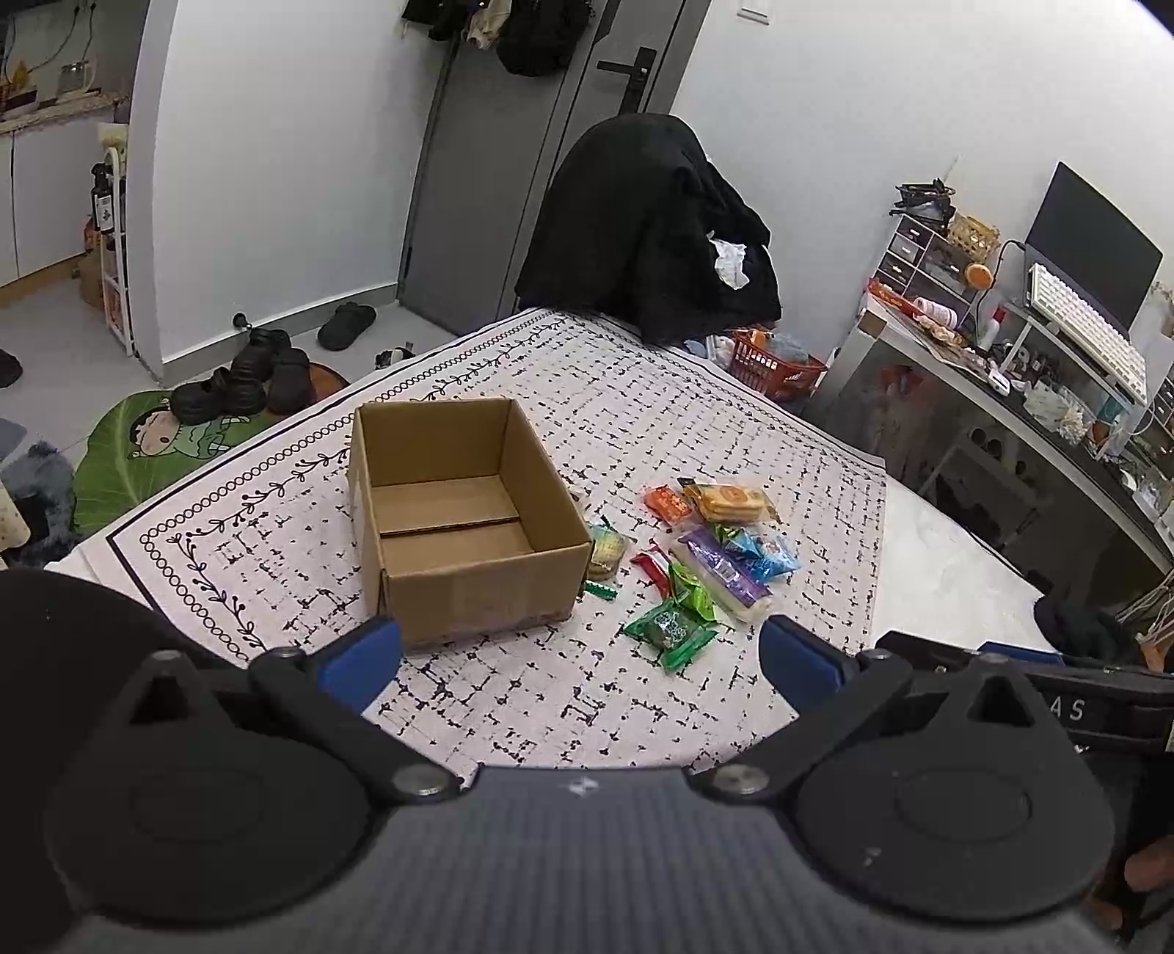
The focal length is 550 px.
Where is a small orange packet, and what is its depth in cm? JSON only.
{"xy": [668, 503], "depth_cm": 55.9}
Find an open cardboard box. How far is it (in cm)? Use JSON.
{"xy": [459, 514], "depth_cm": 49.1}
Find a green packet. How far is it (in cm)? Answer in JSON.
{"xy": [672, 632], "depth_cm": 41.6}
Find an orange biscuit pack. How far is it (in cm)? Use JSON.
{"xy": [731, 501], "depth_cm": 53.2}
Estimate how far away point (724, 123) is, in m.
1.023
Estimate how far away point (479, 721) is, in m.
0.351
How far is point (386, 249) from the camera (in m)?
1.569
